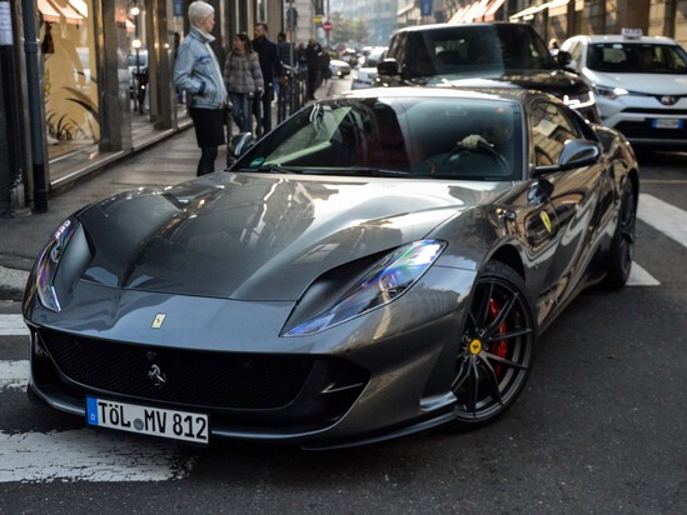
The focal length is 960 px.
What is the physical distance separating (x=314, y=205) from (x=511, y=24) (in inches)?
374

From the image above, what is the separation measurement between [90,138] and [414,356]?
9.90m

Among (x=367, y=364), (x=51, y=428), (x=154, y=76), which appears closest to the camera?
(x=367, y=364)

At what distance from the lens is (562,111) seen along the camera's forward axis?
584cm

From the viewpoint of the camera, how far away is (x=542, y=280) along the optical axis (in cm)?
450

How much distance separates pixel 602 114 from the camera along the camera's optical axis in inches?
528

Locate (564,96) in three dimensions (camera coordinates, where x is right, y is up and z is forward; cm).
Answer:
(266, 193, 1161)

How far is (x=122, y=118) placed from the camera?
521 inches

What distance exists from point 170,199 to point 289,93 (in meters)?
15.1

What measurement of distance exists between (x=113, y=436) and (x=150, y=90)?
1393 centimetres

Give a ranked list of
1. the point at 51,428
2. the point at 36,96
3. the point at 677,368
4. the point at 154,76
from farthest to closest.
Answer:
the point at 154,76 → the point at 36,96 → the point at 677,368 → the point at 51,428

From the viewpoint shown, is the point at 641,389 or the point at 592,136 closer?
the point at 641,389

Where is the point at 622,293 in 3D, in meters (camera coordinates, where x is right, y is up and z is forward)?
(1.82, -0.23, 6.30)

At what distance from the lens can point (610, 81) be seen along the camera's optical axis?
13750 mm

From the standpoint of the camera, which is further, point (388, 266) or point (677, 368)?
point (677, 368)

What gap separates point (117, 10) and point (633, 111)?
716 cm

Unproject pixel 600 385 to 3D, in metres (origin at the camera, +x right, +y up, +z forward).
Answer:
(1.20, -0.60, 4.52)

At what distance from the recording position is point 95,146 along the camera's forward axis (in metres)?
12.6

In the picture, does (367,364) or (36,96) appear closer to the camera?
(367,364)

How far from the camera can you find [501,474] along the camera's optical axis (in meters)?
3.50

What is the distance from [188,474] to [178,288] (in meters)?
0.68

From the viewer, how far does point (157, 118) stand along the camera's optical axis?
1719cm

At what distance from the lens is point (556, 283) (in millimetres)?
4744
